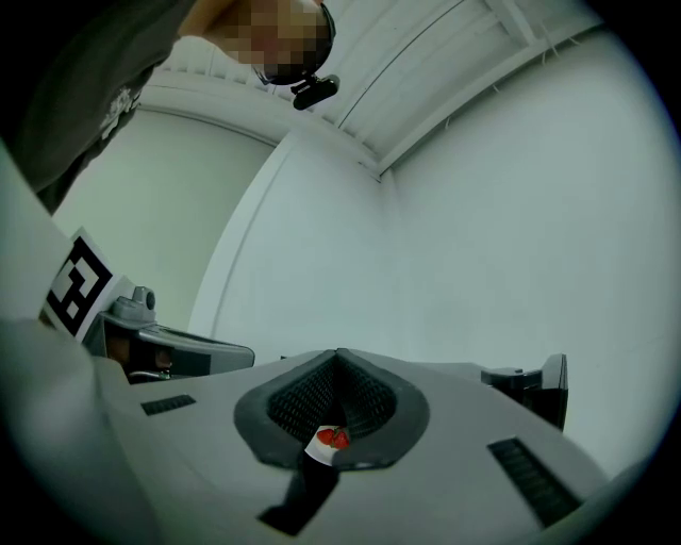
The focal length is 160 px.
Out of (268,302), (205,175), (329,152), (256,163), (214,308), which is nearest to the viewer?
(214,308)

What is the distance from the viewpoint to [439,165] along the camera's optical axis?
1.005 meters

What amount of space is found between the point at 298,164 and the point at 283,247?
0.706 metres

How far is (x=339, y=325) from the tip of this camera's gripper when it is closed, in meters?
0.748

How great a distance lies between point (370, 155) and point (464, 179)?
1.028 meters

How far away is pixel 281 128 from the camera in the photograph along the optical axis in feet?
3.624

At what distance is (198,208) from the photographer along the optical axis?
0.771m

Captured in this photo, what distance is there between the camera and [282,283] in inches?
28.97

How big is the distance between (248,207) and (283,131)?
0.998 metres

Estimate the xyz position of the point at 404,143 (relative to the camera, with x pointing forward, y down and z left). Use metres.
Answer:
(1.234, -1.223, -0.616)

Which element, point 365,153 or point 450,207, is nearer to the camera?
point 450,207

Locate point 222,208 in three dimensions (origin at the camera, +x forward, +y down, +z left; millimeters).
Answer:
(858, -405, 750)

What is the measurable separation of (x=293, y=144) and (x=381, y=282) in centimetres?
129.1

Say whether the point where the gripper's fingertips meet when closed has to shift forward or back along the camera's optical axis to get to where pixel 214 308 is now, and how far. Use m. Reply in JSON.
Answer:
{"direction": "forward", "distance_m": 0.433}

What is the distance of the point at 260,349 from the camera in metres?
0.591

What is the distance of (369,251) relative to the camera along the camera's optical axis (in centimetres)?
111.9

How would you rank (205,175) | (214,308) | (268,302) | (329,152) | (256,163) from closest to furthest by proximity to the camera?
(214,308) → (268,302) → (205,175) → (256,163) → (329,152)

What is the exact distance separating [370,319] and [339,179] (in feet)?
3.637

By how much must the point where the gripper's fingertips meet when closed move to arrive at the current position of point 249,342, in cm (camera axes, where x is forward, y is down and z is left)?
(47.1, 23.8, 36.5)

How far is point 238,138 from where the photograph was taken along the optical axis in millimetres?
1044

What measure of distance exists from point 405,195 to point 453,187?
44.2 centimetres

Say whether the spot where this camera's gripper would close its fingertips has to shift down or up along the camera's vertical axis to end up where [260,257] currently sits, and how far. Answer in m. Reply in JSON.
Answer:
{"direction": "up", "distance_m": 0.120}

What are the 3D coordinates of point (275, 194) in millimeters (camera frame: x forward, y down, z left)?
(860, -455, 385)

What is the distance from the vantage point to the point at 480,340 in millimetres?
575

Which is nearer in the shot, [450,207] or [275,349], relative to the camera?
[275,349]

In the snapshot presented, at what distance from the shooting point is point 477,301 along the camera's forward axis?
64.2 cm
